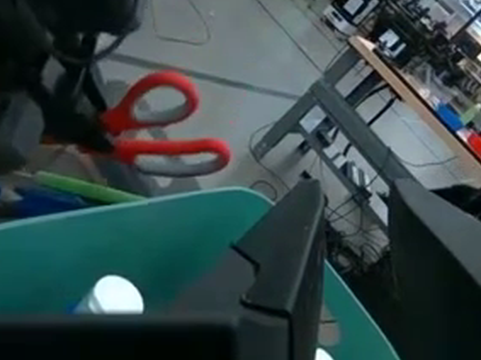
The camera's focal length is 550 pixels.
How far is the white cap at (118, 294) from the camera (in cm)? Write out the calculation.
Real size ≈ 2.5 cm
Edge pixels: (89, 294), (140, 294)
Size in the image = 140 - 89 = 51 px
Distance from the camera = focal length · real size / size in the image = 550 · 2.5 / 51 = 27.0 cm
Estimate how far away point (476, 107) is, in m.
2.830
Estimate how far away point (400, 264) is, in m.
0.095
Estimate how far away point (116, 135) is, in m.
0.349
